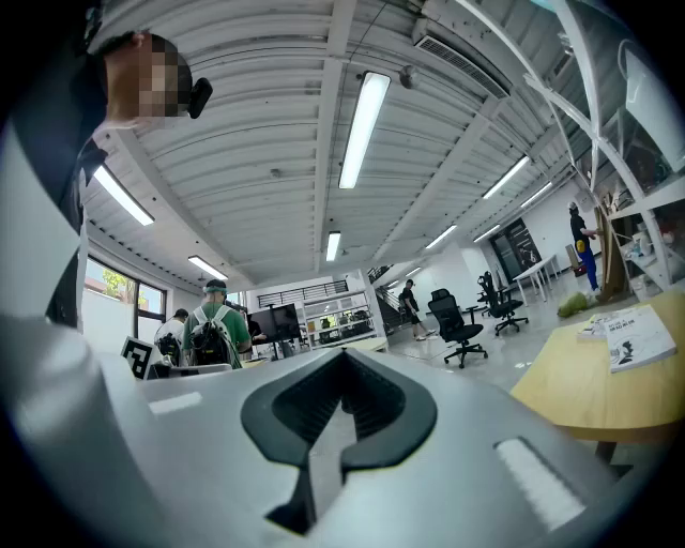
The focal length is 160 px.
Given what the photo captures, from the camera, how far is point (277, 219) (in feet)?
8.07

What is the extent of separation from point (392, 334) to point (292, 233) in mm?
4104

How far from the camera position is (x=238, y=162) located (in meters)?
1.37

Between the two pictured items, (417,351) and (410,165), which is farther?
(417,351)

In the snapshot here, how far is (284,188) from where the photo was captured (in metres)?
1.94

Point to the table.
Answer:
(578, 386)

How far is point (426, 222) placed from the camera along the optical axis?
12.243 feet

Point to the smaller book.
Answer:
(595, 324)

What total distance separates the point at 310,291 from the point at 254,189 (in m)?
3.35

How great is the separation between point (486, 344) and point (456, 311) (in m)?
0.78

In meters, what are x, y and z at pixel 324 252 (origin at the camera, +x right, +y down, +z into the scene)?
(-0.538, -0.391, 3.750)

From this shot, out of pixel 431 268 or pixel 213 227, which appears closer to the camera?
pixel 213 227

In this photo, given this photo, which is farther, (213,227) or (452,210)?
(452,210)

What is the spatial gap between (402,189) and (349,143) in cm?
162.1

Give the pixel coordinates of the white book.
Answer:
(640,337)

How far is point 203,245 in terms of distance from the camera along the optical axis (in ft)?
7.32

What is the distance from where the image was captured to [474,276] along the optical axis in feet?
13.44

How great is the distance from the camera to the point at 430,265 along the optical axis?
5.16 meters

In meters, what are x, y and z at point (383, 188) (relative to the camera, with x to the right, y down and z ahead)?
(0.577, -1.282, 2.409)

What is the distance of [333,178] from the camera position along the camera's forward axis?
2.00 m
